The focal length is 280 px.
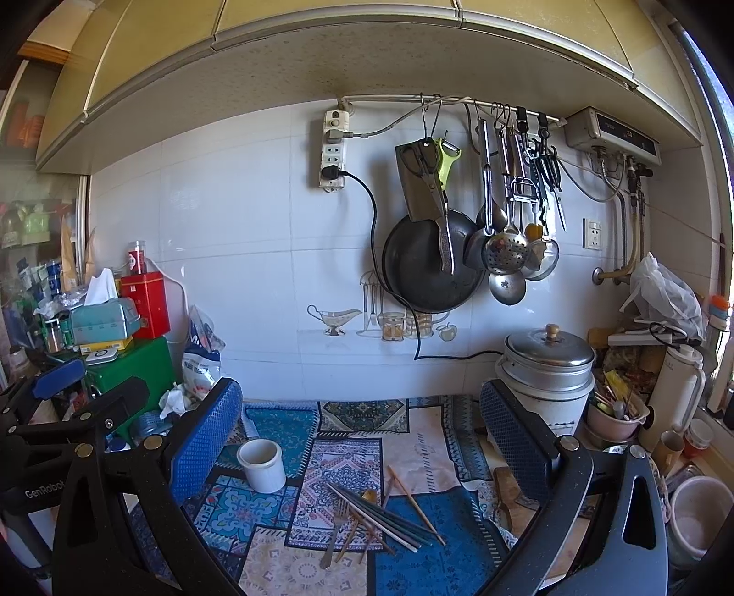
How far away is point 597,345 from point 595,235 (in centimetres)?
33.0

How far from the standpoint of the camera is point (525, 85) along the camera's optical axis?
38.6 centimetres

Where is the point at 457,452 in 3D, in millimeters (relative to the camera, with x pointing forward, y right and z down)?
(588, 238, 362)

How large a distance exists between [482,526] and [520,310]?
529 mm

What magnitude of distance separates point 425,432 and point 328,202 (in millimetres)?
628

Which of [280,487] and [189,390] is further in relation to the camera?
[189,390]

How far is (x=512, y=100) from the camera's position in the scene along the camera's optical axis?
0.47m

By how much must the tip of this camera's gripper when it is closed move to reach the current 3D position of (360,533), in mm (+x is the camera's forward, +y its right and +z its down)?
(256, 2, 378)

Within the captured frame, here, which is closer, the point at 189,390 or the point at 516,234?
the point at 516,234

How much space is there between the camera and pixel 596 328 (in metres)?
0.65

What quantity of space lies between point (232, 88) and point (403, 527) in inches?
37.01

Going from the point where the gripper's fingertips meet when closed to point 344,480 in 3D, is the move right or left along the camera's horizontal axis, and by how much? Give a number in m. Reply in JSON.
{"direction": "left", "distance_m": 0.031}

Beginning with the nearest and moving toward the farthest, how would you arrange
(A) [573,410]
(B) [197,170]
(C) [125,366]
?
(A) [573,410] < (C) [125,366] < (B) [197,170]

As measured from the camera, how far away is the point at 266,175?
62.8 cm

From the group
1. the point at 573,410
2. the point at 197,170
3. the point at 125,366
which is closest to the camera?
the point at 573,410

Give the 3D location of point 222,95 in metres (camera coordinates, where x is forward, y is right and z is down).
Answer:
(0.457, -0.307, -0.470)

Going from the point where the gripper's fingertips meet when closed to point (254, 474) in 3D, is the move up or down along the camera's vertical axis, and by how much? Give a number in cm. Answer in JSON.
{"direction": "down", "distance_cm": 29.4}

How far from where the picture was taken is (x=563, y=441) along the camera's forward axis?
0.215 feet

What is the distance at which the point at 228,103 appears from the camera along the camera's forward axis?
0.50 metres

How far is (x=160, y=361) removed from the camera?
0.66m

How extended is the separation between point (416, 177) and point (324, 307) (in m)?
0.37

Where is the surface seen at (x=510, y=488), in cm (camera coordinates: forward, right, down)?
(42.2, 30.8, 37.8)

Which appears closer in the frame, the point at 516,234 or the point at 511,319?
the point at 516,234

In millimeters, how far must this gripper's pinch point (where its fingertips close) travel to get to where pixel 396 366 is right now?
606

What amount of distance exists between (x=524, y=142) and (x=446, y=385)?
25.49 inches

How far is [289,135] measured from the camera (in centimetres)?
60.0

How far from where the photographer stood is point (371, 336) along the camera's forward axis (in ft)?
2.30
